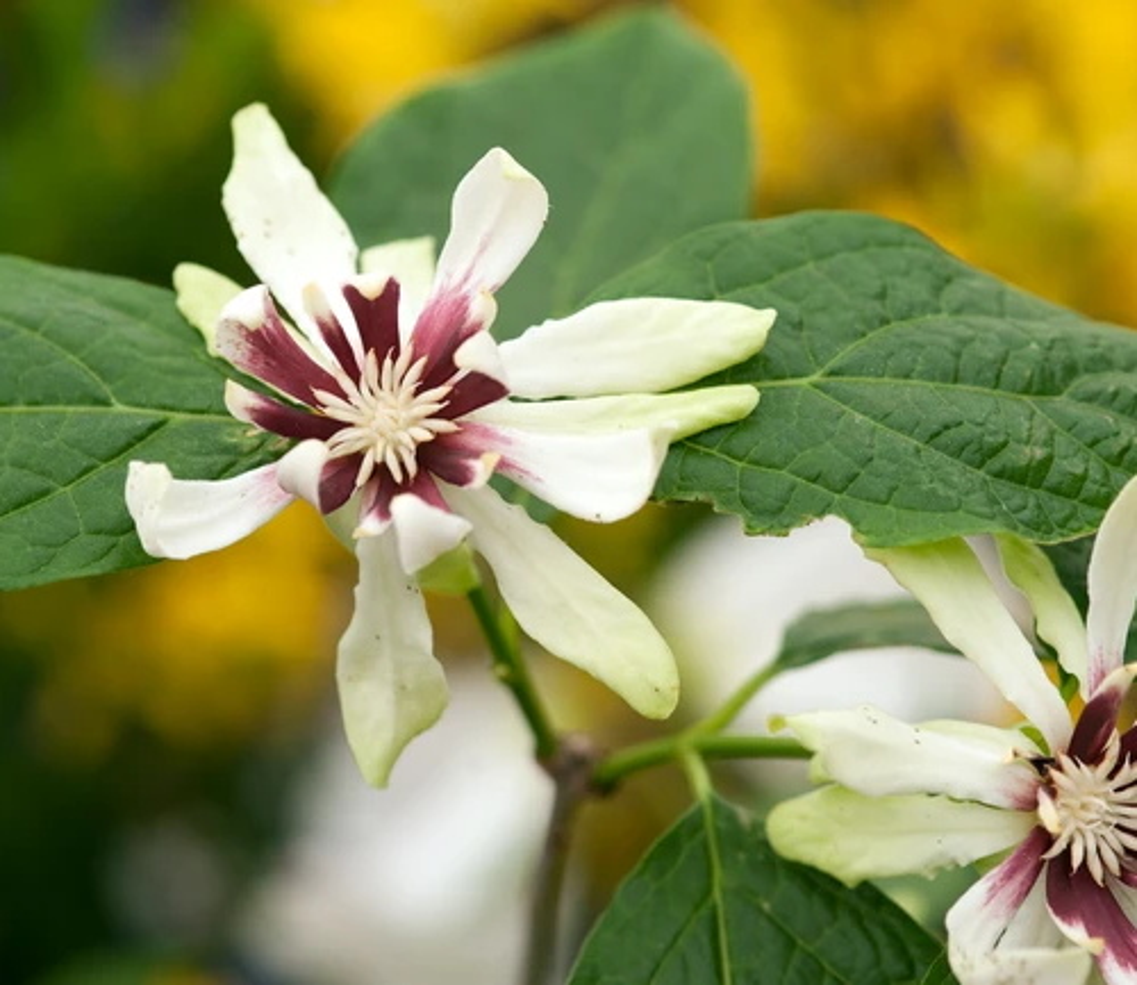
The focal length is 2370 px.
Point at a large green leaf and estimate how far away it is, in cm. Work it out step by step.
Location: (747, 917)
Edges: (615, 904), (938, 945)
Size in pixels = √((938 - 615)² + (945 - 904)²) = 326 px
True size ≈ 4.0 cm
Distance from the camera = focal length · true size / size in pixels = 2370 · 4.0 / 326 = 29.1 cm
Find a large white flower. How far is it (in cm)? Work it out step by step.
Location: (437, 426)
Edges: (223, 199), (674, 667)
Size in pixels = √((674 - 223)² + (667 - 199)²) = 650 px
True size ≈ 7.4 cm
Distance from the camera = focal length · true size / size in pixels = 2370 · 7.4 / 650 = 27.0 cm
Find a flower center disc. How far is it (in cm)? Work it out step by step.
Location: (387, 415)
Edges: (355, 483), (424, 358)
Size in pixels = √((424 - 355)² + (483 - 358)²) = 143 px
True size ≈ 1.6 cm
Distance from the camera = focal length · true size / size in pixels = 2370 · 1.6 / 143 = 26.5 cm
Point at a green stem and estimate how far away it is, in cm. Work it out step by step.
Location: (694, 749)
Edges: (596, 767), (801, 745)
Size in pixels = √((801 - 596)² + (767 - 745)²) = 206 px
True size ≈ 2.7 cm
Distance from the camera = focal length · true size / size in pixels = 2370 · 2.7 / 206 = 31.1 cm
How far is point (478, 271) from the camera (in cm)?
27.6
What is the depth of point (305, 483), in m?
0.26
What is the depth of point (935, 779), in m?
0.26
